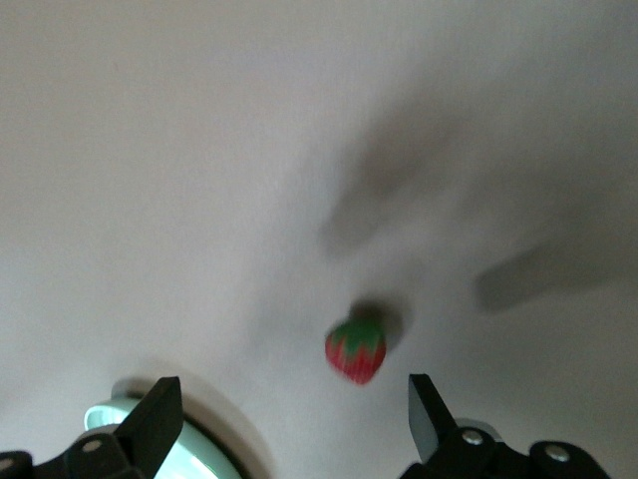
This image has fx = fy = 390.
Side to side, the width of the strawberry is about twenty-seven millimetres.
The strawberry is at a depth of one hundred eighty millimetres.
